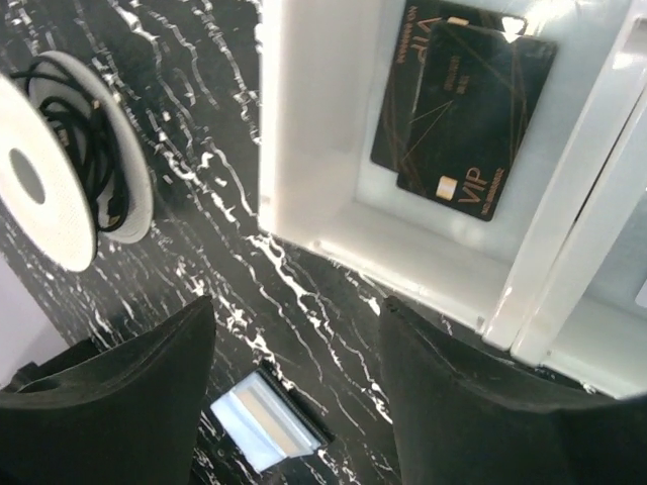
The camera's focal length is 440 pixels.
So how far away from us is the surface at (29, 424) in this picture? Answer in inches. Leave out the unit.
1.8
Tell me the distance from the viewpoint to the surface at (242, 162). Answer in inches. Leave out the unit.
12.4
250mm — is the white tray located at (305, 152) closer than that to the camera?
yes
